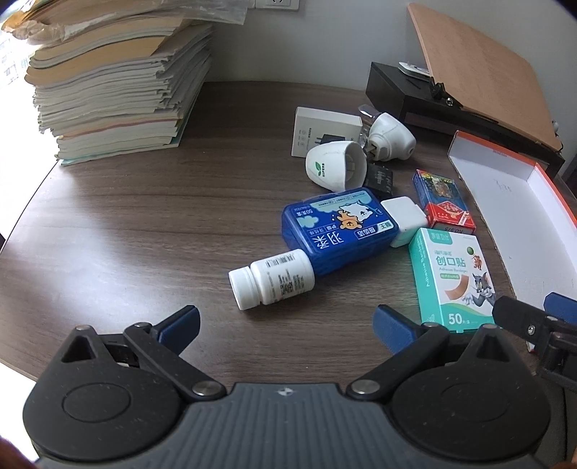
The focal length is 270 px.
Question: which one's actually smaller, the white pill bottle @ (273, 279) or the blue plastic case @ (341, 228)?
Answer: The white pill bottle.

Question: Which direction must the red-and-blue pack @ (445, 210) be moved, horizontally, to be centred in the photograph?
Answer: Left.

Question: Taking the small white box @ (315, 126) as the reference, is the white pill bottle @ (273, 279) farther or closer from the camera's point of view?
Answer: Closer.

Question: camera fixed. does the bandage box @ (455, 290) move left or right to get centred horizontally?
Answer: Left.

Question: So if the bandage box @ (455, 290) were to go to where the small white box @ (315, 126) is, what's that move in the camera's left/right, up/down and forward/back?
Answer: 0.101 m left, then 0.168 m up, then 0.096 m forward.

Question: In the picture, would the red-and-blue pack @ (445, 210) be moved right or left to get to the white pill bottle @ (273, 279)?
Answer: Left.

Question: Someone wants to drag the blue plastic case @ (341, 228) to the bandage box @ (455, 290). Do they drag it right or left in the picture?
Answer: Right.

